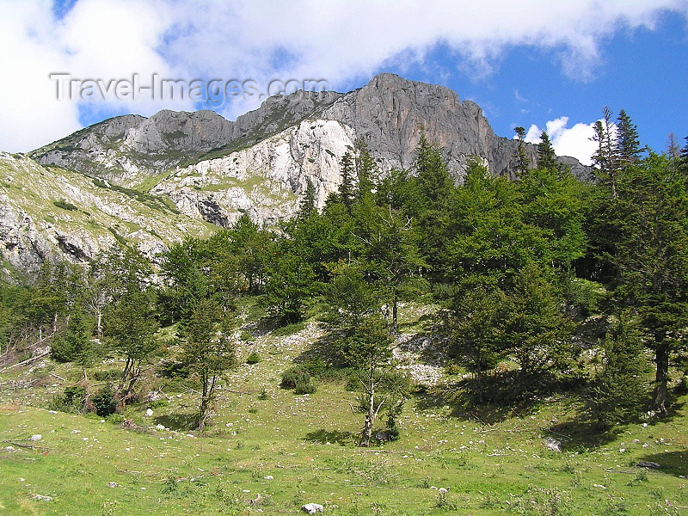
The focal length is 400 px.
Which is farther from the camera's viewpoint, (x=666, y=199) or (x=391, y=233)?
(x=391, y=233)

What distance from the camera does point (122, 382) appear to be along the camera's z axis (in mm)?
36625

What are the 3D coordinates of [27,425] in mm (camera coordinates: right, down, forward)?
(-17608, 9319, 22328)

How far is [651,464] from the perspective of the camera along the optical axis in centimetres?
1744

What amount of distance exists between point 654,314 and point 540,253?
1725cm

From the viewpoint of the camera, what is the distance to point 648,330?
77.3 feet

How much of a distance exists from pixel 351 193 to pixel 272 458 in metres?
63.5

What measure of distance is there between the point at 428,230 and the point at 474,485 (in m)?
43.9

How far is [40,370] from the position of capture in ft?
158

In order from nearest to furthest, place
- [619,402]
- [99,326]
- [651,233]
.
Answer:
1. [619,402]
2. [651,233]
3. [99,326]

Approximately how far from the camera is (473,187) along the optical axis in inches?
2199

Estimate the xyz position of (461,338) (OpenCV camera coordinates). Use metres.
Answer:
(8.63, 5.91, 29.45)

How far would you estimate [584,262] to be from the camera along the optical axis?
5203cm

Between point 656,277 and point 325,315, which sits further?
point 325,315

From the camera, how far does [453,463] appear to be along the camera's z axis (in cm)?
1973

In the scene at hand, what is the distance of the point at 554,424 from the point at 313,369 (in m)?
21.6

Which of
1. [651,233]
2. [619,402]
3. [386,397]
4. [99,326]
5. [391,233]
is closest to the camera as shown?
[619,402]

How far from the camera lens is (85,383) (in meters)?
35.0

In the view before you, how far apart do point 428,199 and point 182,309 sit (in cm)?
4322

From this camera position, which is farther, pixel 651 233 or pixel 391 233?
pixel 391 233

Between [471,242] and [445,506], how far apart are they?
30.4 meters

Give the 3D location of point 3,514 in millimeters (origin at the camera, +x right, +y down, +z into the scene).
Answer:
(-8449, 6360, 9930)

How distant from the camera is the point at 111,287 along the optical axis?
6694 cm
